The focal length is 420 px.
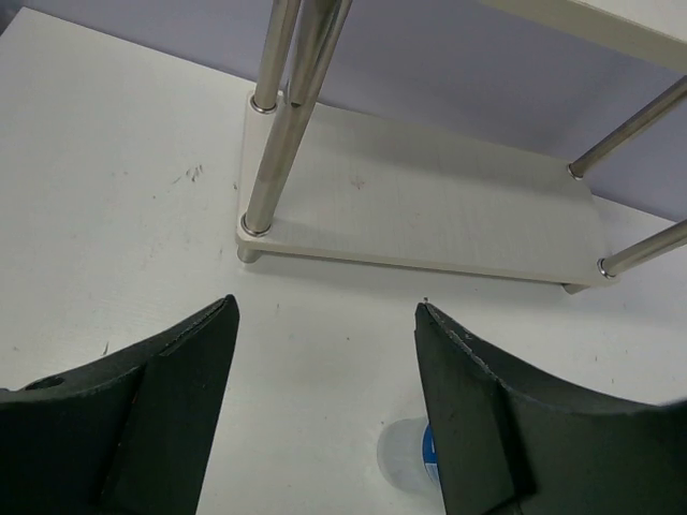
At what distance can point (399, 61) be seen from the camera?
0.534 meters

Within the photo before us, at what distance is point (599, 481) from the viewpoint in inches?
1.97

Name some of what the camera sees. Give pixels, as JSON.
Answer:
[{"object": "water bottle cap", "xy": [406, 452]}]

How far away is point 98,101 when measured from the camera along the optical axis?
1.598 feet

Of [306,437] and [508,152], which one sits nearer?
[306,437]

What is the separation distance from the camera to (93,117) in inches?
18.74

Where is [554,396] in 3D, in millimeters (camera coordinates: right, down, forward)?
(36, 23, 70)

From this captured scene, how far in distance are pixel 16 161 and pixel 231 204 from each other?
218 millimetres

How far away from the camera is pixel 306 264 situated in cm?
48.6

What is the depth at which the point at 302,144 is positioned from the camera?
0.475 meters

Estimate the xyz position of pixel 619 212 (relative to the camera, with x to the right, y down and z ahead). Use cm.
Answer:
(48.9, -8.3, 73.1)

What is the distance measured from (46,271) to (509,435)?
0.448 metres

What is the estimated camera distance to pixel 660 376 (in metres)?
0.596

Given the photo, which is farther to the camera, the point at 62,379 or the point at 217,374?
the point at 217,374

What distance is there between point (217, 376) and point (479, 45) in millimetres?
523

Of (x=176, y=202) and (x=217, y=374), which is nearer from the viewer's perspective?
(x=217, y=374)

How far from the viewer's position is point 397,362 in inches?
18.61

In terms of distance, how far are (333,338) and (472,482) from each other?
37.9 centimetres
